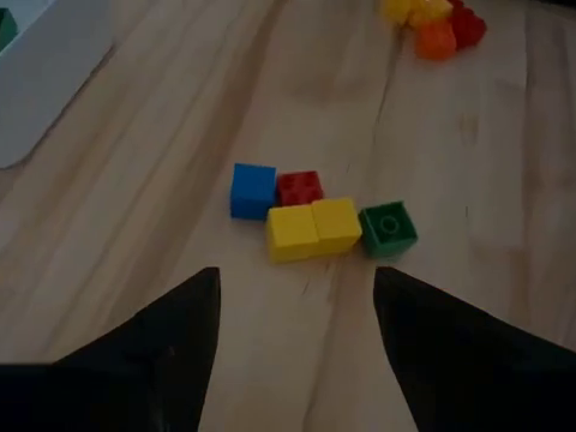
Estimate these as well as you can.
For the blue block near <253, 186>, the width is 3.1 cm.
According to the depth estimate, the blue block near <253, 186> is 27.7 cm from the camera.
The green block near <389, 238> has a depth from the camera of 27.8 cm.
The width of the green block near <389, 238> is 3.7 cm.
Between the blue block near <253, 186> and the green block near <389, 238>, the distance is 10.4 cm.
